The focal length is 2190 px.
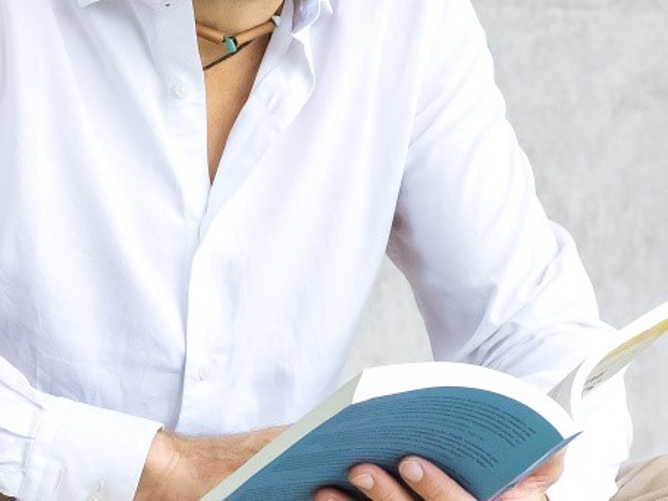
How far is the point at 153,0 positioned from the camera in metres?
1.97

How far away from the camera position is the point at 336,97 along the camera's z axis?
2.08 m

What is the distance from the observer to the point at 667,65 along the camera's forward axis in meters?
3.31

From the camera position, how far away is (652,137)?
3.30 m

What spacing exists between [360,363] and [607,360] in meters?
1.35

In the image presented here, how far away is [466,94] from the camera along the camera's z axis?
2.19 metres

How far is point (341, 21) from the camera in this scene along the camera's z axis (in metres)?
2.09

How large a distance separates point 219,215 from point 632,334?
0.55 meters

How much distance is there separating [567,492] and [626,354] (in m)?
0.19

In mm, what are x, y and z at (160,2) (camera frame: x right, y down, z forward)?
(-157, -224, 1967)

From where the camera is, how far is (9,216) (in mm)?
1948

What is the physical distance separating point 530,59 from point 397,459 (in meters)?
1.65

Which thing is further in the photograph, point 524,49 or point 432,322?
point 524,49

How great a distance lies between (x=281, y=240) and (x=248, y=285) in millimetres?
57

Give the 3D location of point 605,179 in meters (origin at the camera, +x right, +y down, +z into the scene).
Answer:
(0.40, -0.10, 3.24)

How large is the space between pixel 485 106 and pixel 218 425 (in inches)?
17.3

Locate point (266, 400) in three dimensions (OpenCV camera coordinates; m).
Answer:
(-0.06, 0.14, 2.07)

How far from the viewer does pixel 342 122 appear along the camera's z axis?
2092 millimetres

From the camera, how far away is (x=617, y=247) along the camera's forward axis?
325 cm
